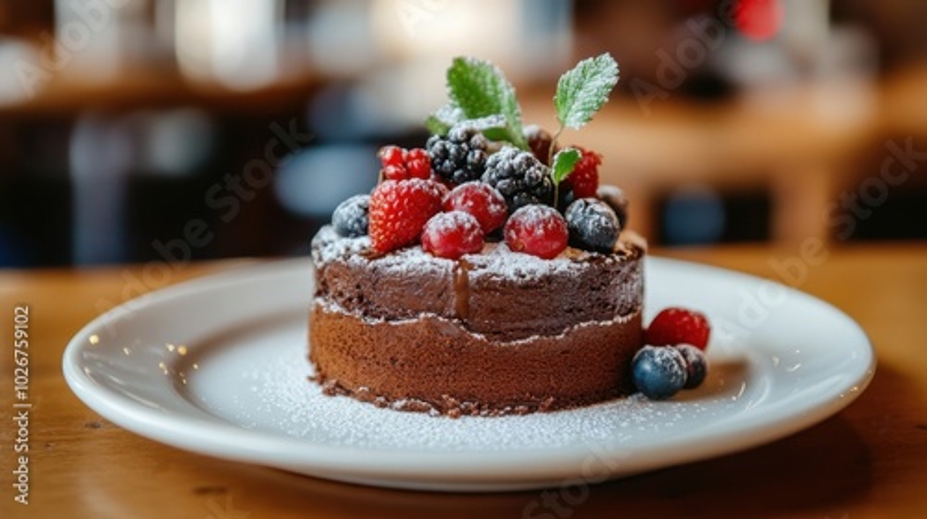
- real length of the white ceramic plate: 20.8 centimetres.
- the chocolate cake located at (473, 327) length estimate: 8.8 centimetres.
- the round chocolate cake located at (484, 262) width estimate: 8.4 centimetres.
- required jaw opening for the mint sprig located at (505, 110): 5.1 centimetres.
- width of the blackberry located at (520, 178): 2.0 centimetres.
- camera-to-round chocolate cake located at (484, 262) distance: 46.3 centimetres.
